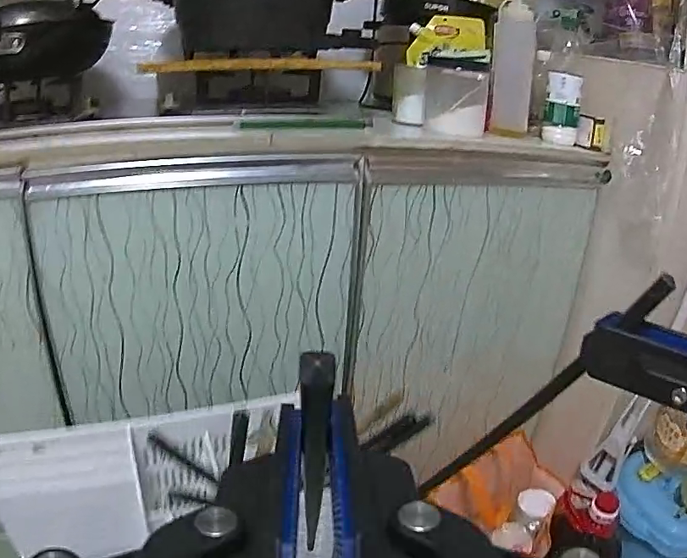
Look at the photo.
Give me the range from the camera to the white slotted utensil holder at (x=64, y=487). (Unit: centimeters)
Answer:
Approximately 27.2 cm.
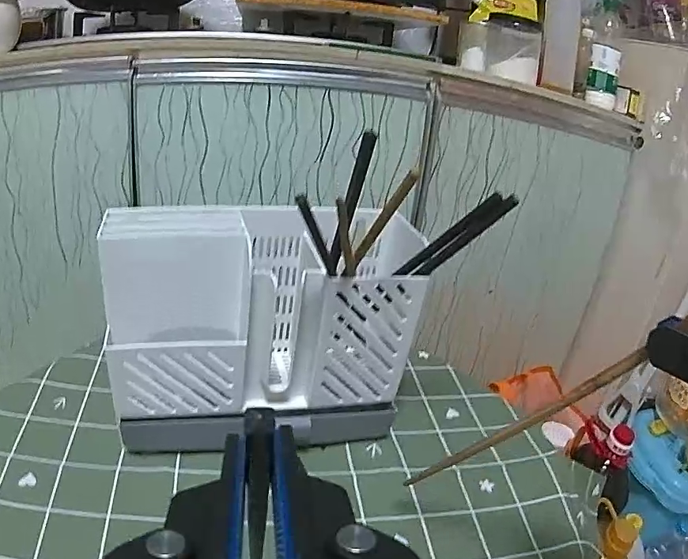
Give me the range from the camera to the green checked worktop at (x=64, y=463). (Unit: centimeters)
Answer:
Approximately 32.7 cm.
